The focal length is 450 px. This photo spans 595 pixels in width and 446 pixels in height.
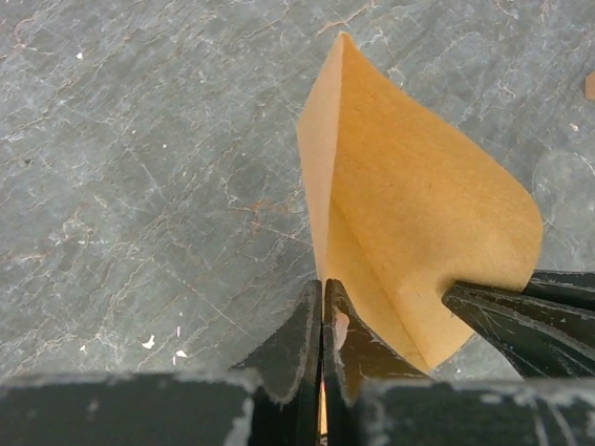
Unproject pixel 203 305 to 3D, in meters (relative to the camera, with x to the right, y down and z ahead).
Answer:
(-0.073, 0.065, 0.360)

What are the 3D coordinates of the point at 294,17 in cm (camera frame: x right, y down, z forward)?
(-0.2, -18.4, 41.1)

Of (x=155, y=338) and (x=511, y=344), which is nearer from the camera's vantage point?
(x=511, y=344)

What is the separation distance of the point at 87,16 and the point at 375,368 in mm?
402

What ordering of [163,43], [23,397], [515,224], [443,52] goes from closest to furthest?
[23,397], [515,224], [163,43], [443,52]

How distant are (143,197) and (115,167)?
0.032 m

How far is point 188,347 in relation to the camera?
354 mm

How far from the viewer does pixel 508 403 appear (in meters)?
0.031

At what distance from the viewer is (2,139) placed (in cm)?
35.5

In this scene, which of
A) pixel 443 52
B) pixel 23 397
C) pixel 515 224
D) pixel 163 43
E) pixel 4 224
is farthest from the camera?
pixel 443 52

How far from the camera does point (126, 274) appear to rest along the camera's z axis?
0.355m

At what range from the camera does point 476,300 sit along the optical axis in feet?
0.463

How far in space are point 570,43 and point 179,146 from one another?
41.4 cm

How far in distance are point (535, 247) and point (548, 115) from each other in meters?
0.386

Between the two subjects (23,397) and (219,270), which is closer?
(23,397)

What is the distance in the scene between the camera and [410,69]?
0.424 m

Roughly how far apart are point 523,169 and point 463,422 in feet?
1.495

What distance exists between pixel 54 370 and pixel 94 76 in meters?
0.227

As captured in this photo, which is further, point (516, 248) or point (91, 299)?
point (91, 299)

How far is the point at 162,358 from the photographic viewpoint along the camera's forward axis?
1.147 ft

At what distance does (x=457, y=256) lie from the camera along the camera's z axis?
14.4 cm

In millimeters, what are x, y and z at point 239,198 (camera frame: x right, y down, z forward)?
(-47, -20, 378)

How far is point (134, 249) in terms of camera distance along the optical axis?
1.176ft
